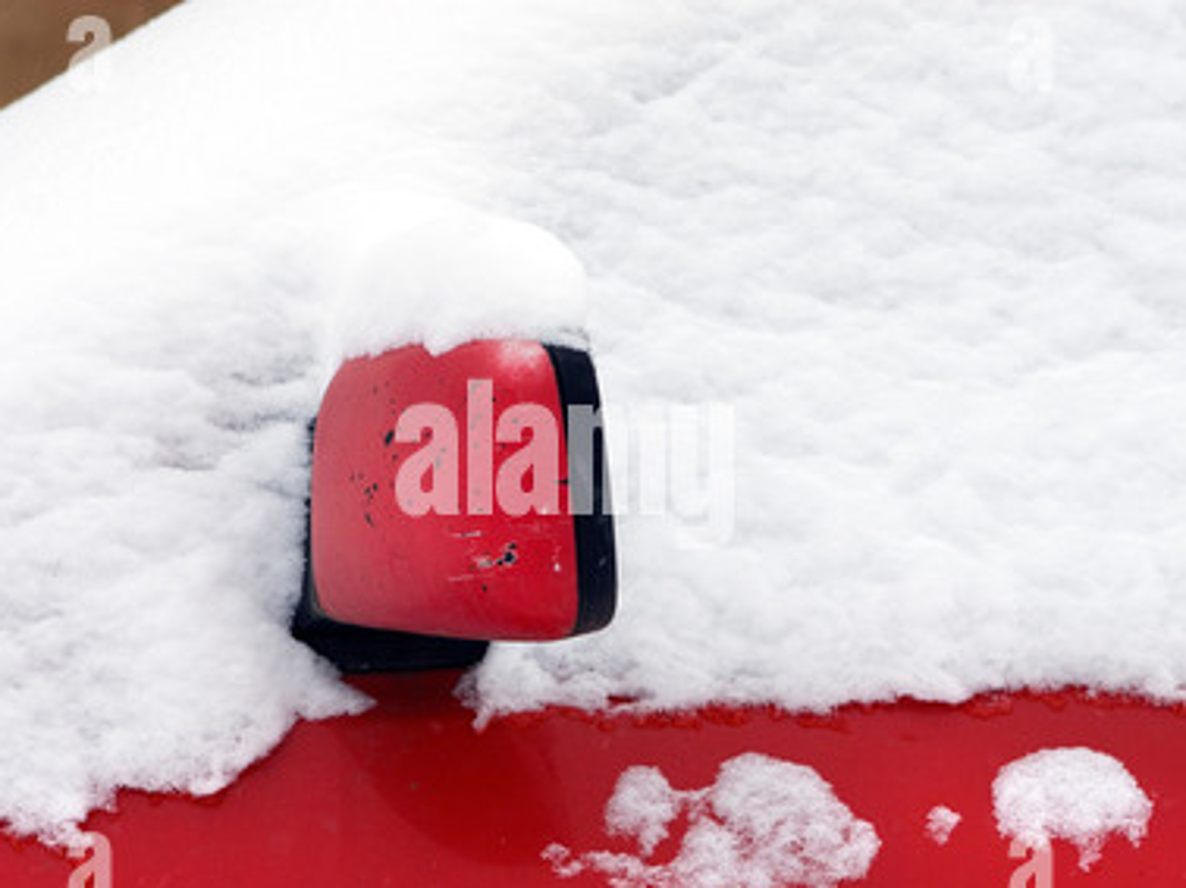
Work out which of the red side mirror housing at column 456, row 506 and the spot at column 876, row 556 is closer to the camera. Should be the red side mirror housing at column 456, row 506.
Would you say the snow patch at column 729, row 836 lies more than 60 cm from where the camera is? Yes
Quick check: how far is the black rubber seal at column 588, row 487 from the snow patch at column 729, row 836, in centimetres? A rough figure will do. I'd say 27 cm.
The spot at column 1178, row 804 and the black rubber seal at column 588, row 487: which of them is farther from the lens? That would be the spot at column 1178, row 804.
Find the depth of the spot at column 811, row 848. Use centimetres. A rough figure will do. Maybe 115 cm.
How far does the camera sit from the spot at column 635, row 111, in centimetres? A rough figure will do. Around 136 cm.
